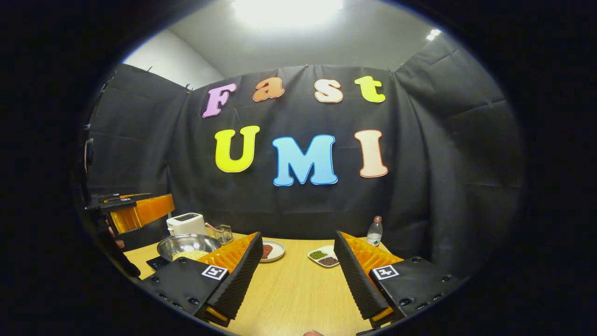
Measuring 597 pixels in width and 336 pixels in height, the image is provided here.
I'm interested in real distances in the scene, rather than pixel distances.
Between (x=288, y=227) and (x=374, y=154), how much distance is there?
0.690m

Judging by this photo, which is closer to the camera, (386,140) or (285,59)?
(386,140)

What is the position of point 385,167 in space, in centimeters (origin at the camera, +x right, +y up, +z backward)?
(48.9, 2.7, -75.5)

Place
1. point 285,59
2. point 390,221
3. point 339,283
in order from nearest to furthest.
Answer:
point 339,283 < point 390,221 < point 285,59

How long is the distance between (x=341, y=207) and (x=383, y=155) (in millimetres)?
418

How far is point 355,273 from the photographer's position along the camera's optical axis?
0.239 ft

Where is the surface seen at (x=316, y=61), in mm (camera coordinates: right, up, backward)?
(277, 2034, -1784)

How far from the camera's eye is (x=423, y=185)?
2.144 ft

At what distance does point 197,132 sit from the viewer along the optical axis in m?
0.910

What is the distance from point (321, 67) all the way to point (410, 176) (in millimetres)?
1105

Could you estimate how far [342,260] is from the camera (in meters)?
0.108

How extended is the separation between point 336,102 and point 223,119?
793mm

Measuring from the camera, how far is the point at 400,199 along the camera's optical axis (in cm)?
70.3

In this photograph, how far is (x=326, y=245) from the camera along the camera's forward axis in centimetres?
66.7

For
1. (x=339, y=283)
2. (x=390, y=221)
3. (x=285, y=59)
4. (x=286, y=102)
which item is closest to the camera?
(x=339, y=283)

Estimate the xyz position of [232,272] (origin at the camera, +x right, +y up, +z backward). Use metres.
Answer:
(-0.042, -0.072, -0.067)

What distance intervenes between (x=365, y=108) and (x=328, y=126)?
29.3 cm

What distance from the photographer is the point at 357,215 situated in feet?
2.501

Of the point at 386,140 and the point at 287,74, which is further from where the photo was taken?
the point at 287,74

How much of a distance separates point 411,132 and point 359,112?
0.363 m

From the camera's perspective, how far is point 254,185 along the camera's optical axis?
856 millimetres

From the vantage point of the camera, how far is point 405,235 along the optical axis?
67.2 centimetres
